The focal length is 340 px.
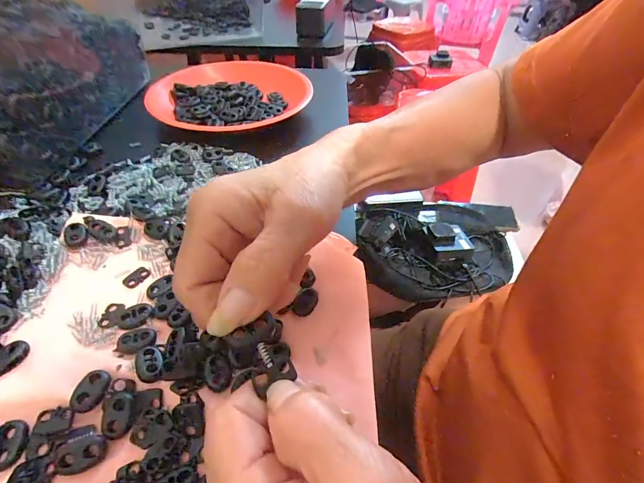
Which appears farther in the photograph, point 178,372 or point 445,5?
point 445,5

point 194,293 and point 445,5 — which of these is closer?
point 194,293

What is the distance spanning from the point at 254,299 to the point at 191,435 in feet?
0.30

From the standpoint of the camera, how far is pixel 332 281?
24.3 cm

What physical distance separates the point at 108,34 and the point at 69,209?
24.0 cm

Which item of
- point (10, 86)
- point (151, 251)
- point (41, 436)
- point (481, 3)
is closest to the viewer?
point (41, 436)

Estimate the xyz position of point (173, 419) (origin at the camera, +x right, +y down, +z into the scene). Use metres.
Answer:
(-0.078, 0.093, 0.180)

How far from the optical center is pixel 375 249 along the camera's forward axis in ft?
2.11

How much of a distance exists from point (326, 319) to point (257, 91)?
347mm

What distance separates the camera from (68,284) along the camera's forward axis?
23.9 cm

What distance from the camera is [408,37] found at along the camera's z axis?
175.1cm

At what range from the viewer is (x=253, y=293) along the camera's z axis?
14.3 centimetres

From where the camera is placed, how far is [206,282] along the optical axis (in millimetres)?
150

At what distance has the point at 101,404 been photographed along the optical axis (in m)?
0.18

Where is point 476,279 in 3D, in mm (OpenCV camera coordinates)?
(270, 66, 598)

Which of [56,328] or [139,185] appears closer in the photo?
[56,328]

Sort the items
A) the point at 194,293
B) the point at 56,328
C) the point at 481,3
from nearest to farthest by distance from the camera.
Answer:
the point at 194,293 < the point at 56,328 < the point at 481,3

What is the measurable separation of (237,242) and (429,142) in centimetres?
17.1

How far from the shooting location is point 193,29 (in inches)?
25.08

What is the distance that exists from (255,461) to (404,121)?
0.726 ft

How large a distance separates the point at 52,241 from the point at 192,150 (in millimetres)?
153

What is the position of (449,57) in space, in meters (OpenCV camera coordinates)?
(0.496, -0.711, 1.327)

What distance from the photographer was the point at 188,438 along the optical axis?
17.5 cm
